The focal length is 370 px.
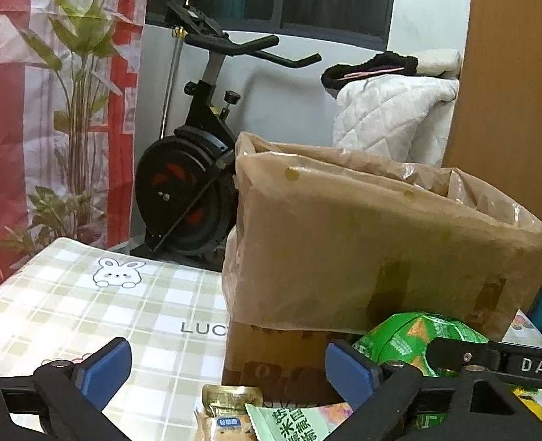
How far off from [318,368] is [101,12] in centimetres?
97.7

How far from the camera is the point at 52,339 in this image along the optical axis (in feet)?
1.115

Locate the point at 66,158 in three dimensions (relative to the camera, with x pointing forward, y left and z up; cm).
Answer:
(86.8, 53.7, 17.8)

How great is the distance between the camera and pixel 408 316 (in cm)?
26.3

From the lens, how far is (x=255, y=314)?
0.295 m

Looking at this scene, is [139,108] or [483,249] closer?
[483,249]

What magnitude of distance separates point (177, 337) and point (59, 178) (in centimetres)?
70.3

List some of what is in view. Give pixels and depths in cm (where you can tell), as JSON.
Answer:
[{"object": "wooden panel", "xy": [528, 48]}, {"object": "cardboard box", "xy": [372, 239], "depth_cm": 27.1}, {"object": "exercise bike", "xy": [196, 179], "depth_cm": 128.3}, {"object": "checked tablecloth", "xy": [77, 298], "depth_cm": 41.7}]

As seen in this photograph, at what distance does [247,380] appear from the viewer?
1.063 ft

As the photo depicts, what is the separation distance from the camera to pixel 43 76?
726 millimetres

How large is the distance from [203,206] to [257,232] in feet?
3.559

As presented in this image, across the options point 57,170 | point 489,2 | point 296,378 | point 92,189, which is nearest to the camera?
point 296,378

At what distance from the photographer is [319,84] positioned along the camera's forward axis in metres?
1.302

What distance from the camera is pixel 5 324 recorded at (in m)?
0.340

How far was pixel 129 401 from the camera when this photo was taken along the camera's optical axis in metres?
0.295

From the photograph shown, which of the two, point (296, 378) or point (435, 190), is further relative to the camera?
point (435, 190)

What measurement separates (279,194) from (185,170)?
42.95 inches

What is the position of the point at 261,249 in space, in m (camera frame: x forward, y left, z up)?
(0.274, 0.007, -0.021)
